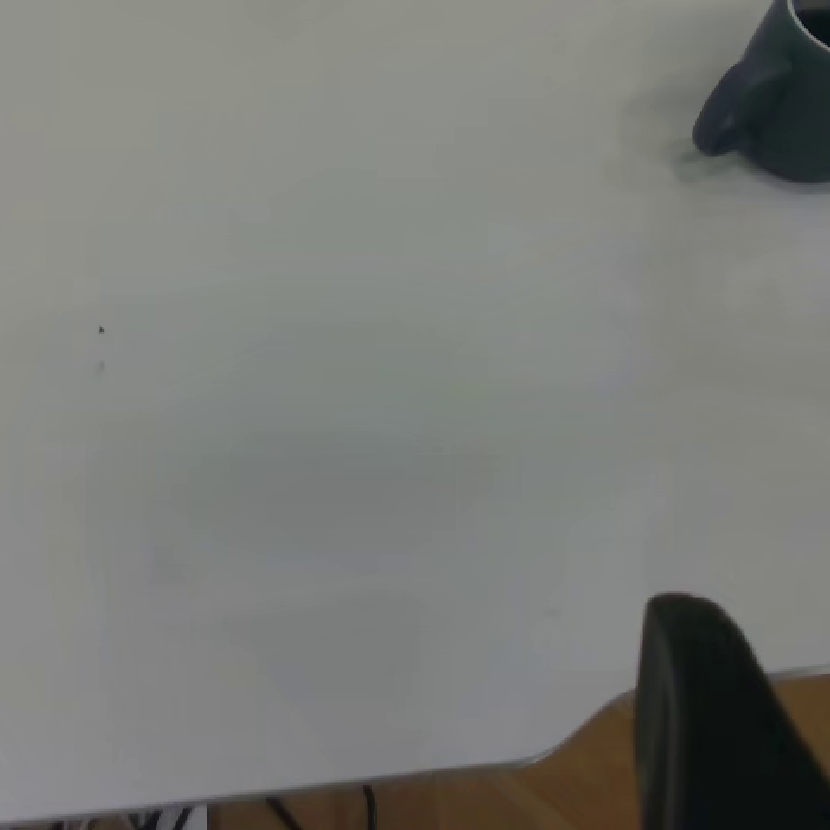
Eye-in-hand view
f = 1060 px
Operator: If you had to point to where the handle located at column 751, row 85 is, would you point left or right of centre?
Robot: right
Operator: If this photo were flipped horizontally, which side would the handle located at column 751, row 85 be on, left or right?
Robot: left
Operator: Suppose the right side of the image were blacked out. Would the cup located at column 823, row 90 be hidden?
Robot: yes
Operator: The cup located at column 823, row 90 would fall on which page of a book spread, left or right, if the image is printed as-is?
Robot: right
